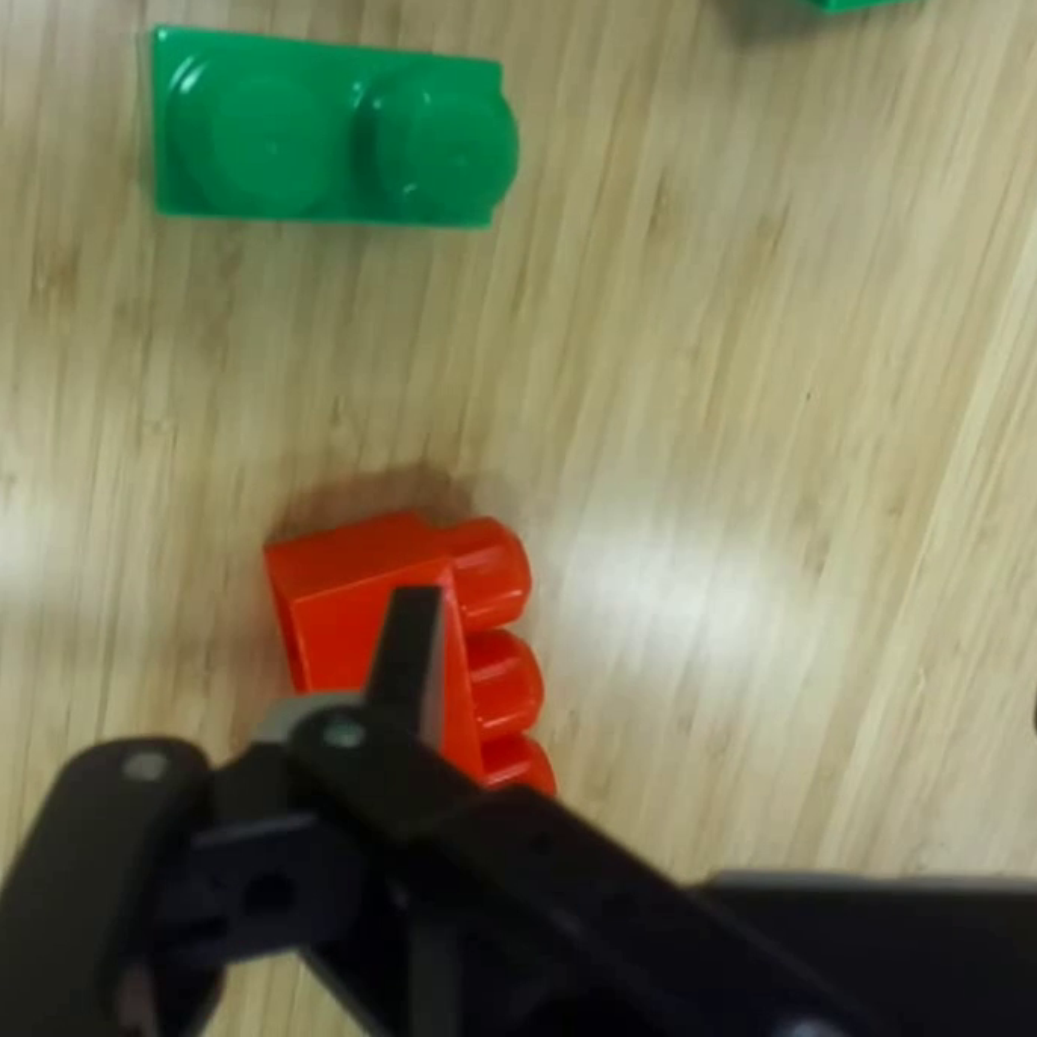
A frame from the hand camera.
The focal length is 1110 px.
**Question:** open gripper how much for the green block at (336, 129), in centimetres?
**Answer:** ~3.0 cm.

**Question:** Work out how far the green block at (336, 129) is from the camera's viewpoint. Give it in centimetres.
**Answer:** ~18.6 cm.

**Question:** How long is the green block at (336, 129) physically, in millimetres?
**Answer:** ~61 mm.

